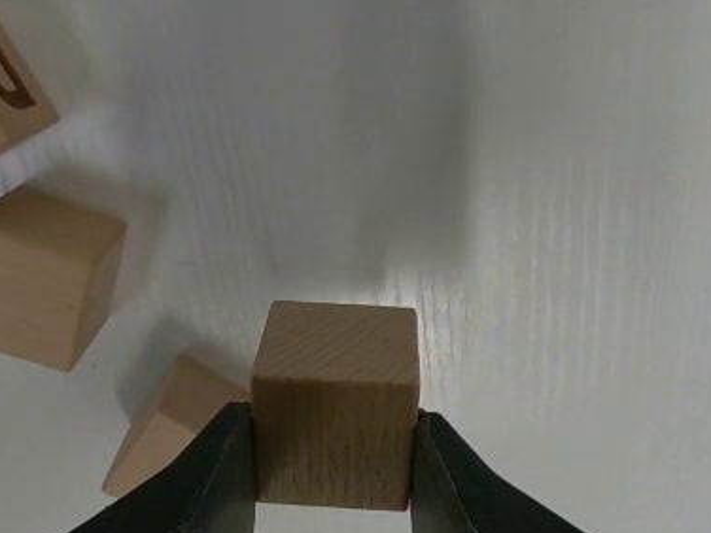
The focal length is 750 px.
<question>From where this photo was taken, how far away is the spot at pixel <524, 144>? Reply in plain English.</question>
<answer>Roughly 18.2 centimeters.</answer>
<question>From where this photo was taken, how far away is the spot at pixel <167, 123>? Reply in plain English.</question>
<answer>Roughly 18.0 centimeters.</answer>
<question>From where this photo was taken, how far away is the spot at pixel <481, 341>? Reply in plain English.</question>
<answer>Roughly 20.0 centimeters.</answer>
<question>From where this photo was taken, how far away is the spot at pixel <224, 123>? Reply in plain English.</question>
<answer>Roughly 18.0 centimeters.</answer>
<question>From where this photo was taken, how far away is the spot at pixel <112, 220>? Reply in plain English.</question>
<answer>Roughly 18.6 centimeters.</answer>
